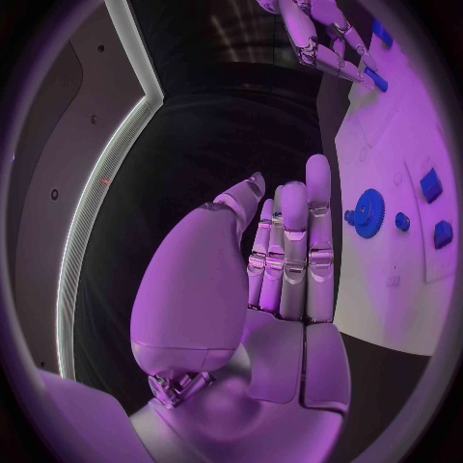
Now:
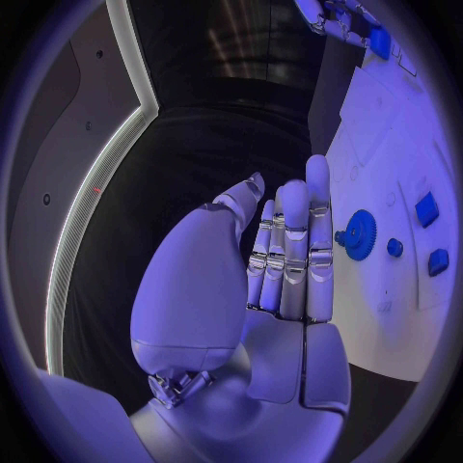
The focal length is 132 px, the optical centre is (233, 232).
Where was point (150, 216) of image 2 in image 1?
[160, 203]
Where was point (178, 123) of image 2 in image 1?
[184, 111]
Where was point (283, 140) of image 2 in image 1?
[291, 124]
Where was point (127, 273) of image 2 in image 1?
[138, 260]
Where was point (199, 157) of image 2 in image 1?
[206, 143]
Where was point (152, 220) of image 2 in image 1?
[162, 207]
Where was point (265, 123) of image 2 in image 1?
[273, 108]
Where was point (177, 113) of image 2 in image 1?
[182, 100]
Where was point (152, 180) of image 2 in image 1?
[160, 168]
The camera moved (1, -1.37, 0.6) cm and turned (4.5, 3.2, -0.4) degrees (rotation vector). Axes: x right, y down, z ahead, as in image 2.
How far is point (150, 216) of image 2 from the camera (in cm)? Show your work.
Same point in image 1: (160, 203)
Lens distortion: too large to triangulate
Depth by eye: about 74.0 cm
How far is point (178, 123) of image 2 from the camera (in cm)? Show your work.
Same point in image 1: (184, 111)
Lens distortion: too large to triangulate
Depth by eye: about 100.4 cm
